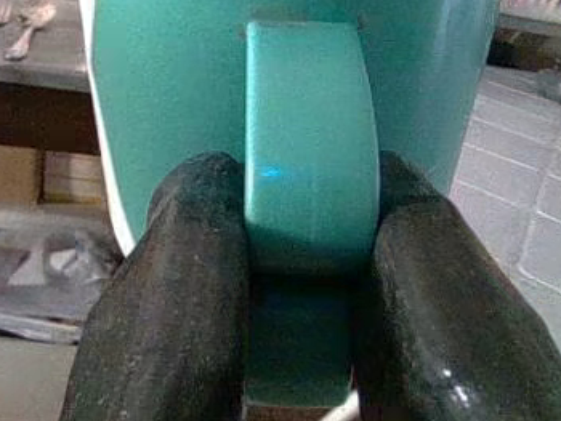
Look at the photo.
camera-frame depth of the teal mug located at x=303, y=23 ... 3 inches.
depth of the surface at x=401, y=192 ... 3 inches.
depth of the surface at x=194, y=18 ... 3 inches.
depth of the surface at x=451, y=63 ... 4 inches.
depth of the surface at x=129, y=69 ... 4 inches.
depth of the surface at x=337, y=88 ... 3 inches.
